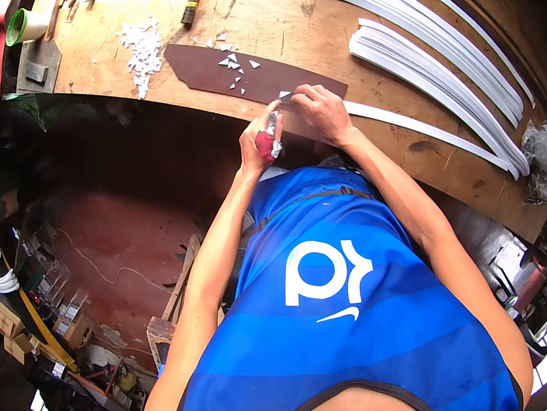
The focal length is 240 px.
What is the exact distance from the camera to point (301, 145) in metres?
1.200

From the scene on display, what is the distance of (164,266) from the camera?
163.0 cm

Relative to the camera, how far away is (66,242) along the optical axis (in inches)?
58.60

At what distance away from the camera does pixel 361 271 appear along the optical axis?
0.258 metres

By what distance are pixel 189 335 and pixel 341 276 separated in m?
0.204

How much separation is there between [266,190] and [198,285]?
0.842ft

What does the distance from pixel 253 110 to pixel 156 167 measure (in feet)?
3.554

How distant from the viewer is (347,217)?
0.324 meters

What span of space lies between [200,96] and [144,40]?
0.212m

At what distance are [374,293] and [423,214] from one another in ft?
0.530

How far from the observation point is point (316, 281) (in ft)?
0.833

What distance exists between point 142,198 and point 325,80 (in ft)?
4.514

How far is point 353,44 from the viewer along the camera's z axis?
40.4 centimetres

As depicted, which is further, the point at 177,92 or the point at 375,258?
the point at 177,92

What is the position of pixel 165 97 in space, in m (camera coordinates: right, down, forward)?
(-0.249, -0.251, 0.473)

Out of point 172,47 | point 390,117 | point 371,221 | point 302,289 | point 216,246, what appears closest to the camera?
point 302,289

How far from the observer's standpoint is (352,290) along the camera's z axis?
24.5 cm

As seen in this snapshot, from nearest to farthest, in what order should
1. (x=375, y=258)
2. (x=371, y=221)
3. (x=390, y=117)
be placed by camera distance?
1. (x=375, y=258)
2. (x=371, y=221)
3. (x=390, y=117)

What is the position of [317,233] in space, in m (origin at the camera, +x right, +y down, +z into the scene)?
(0.055, 0.035, 0.299)

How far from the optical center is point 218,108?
490mm

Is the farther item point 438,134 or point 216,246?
point 438,134

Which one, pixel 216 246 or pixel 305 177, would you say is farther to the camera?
pixel 305 177

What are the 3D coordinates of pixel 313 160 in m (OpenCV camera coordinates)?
(0.213, -0.240, 1.260)
